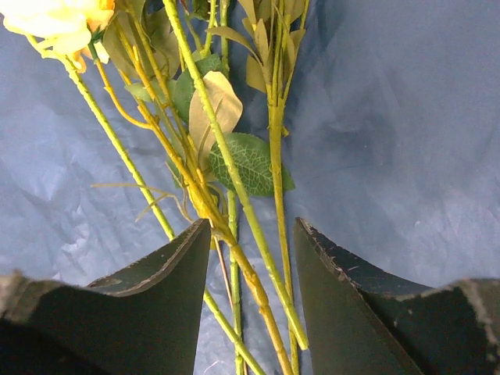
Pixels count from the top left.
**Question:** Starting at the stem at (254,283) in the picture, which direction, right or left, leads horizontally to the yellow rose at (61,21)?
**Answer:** left

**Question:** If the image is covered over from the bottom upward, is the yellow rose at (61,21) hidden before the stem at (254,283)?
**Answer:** no

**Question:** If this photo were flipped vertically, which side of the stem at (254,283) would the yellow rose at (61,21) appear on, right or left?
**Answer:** left

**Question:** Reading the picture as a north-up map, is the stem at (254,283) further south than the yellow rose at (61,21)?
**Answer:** yes

